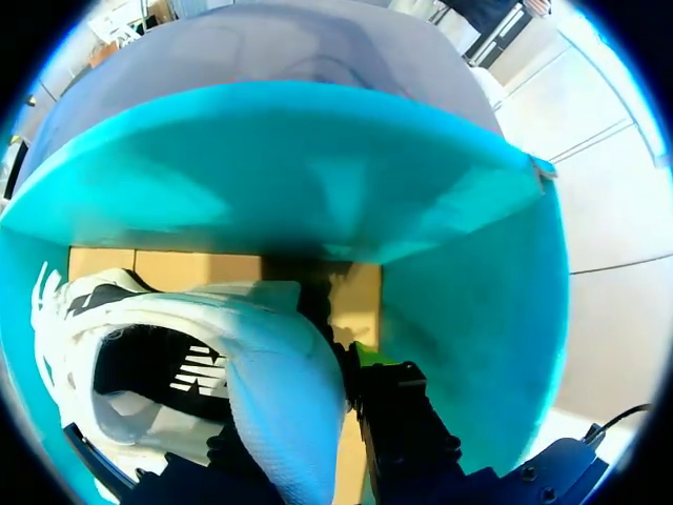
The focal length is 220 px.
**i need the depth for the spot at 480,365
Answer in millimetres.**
It's 61 millimetres away.

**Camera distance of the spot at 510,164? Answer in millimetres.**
Maybe 35 millimetres.

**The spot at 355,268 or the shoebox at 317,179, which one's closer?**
The shoebox at 317,179 is the nearer one.

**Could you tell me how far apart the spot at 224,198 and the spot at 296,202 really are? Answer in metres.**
roughly 0.023 metres

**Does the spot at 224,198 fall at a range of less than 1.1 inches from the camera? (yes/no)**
No.

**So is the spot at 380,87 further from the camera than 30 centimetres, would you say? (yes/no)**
No.

